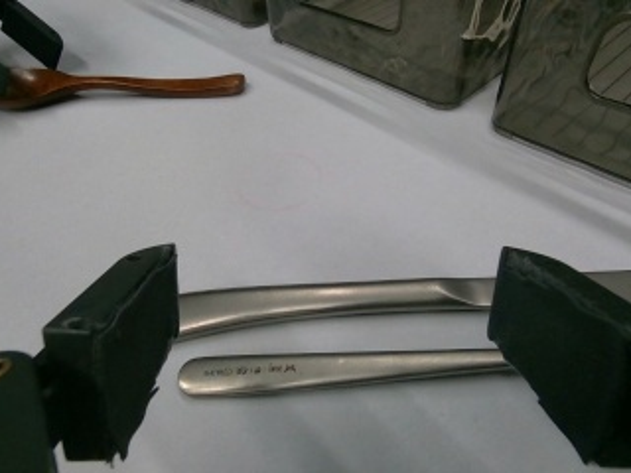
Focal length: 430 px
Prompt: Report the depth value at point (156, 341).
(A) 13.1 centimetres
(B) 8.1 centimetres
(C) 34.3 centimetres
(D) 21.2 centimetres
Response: (B) 8.1 centimetres

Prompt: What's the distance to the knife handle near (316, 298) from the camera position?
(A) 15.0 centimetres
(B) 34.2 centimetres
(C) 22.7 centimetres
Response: (A) 15.0 centimetres

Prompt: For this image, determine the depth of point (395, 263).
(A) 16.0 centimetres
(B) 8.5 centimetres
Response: (A) 16.0 centimetres

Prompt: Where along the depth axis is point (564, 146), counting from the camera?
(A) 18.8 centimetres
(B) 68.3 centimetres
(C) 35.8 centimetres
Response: (A) 18.8 centimetres

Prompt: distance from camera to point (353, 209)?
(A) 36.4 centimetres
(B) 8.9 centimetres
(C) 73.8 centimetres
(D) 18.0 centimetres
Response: (D) 18.0 centimetres

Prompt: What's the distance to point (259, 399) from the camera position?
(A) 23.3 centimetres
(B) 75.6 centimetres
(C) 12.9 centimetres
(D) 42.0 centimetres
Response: (C) 12.9 centimetres

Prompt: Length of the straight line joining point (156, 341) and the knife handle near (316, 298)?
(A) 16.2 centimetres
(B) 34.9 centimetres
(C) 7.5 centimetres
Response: (C) 7.5 centimetres

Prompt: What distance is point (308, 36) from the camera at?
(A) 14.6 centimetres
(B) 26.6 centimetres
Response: (B) 26.6 centimetres

